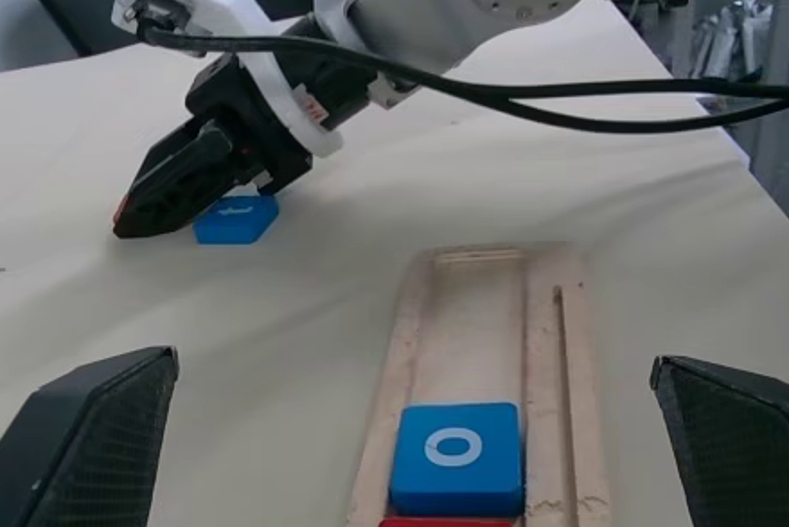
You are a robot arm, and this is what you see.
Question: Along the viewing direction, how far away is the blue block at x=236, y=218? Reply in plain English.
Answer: From the lens, the blue block at x=236, y=218 is about 31.0 centimeters away.

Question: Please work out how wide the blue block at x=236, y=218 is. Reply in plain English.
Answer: In reality, the blue block at x=236, y=218 is 3.4 centimeters wide.

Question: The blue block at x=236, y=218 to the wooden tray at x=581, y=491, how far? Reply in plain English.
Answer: The actual distance between the blue block at x=236, y=218 and the wooden tray at x=581, y=491 is close to 20.3 centimeters.

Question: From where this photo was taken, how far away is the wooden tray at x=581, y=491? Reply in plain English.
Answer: The range from the camera to the wooden tray at x=581, y=491 is 15.8 centimeters.

